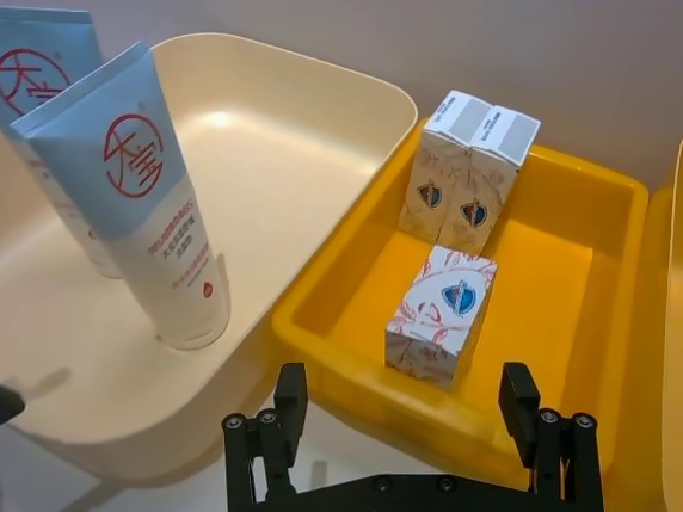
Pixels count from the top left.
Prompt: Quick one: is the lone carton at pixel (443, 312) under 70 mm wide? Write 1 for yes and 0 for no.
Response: 1

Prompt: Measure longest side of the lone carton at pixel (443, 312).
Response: 67 mm

